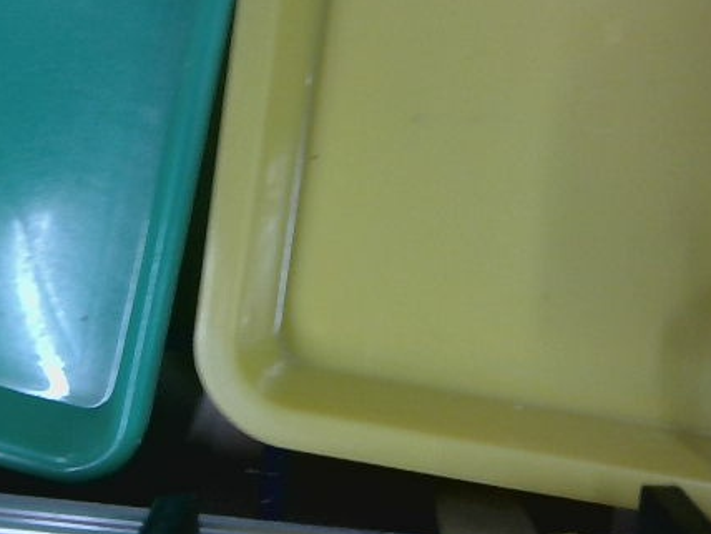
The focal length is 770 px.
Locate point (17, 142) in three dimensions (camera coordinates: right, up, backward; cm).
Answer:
(-12.8, 4.7, -29.2)

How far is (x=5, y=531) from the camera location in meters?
0.24

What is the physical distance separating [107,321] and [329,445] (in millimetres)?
99

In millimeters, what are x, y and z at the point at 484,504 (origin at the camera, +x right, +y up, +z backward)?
(46, -85, -279)

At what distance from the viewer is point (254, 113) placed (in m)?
0.26

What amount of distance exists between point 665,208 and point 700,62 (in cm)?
5.4

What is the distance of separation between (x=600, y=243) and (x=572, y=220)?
0.044 feet

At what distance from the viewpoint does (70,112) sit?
28.9cm

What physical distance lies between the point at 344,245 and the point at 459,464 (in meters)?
0.09

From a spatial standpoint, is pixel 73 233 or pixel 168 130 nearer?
pixel 168 130

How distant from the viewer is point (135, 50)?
28.5 cm

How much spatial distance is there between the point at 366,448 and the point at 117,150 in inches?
5.62

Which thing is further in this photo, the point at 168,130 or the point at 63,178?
the point at 63,178

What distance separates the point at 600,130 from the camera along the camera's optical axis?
0.28 m

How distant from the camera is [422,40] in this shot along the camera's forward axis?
27.9 centimetres

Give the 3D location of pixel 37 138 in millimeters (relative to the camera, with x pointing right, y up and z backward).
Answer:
(-121, 49, -291)

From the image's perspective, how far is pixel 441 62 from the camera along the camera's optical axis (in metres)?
0.28

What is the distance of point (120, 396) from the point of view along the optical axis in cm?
28.0

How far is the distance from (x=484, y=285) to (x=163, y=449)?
0.459ft

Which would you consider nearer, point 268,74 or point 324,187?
point 268,74

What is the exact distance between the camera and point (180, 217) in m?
0.27
